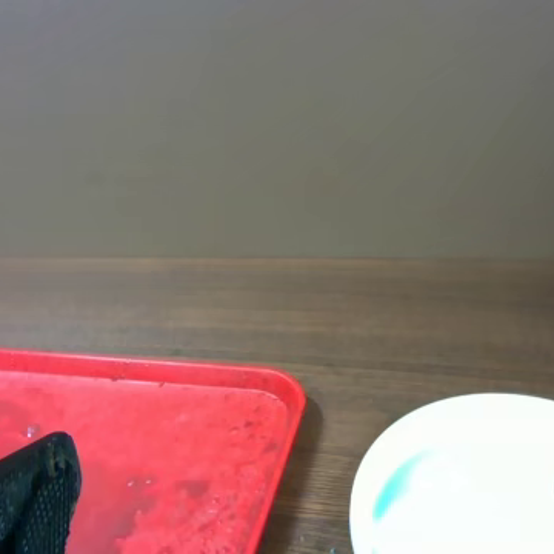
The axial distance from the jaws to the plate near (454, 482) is 15.3 cm.
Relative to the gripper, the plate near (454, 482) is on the right.
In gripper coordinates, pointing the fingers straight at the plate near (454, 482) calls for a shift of 8.2 cm to the right and 17.0 cm down.
